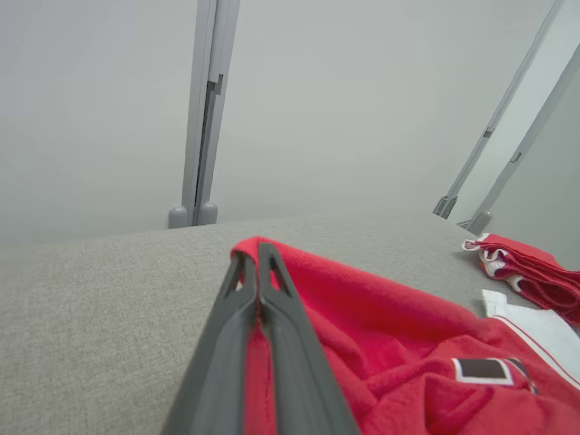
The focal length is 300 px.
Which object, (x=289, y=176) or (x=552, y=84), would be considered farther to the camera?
(x=552, y=84)

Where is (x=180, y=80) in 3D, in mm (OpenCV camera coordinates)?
(-183, -231, 491)

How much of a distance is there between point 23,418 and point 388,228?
1.471ft

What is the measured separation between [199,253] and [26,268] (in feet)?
0.479

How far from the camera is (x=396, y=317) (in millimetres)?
182

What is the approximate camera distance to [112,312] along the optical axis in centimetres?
20.1

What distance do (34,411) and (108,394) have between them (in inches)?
1.42

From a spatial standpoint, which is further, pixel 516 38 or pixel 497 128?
pixel 497 128

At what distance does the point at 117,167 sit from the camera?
0.502 m

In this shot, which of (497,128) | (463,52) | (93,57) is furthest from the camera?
(497,128)

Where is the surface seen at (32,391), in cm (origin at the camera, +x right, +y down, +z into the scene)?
(-14.1, 9.5, 14.1)

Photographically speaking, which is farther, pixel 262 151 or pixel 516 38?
pixel 516 38

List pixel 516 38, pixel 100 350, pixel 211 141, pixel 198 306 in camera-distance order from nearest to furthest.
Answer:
pixel 100 350, pixel 198 306, pixel 211 141, pixel 516 38

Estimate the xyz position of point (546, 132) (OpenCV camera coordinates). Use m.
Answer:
(0.779, -0.260, 0.950)

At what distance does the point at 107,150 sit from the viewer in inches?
18.86

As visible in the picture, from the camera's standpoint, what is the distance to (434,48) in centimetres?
76.5

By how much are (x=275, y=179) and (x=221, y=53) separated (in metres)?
0.296

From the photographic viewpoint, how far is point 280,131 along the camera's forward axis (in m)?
0.657

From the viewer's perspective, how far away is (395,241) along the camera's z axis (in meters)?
0.427

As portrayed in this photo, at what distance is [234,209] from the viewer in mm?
707

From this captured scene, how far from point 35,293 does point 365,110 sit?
0.742 m

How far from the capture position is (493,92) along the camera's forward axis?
99.6cm

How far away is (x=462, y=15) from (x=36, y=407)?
102.2cm
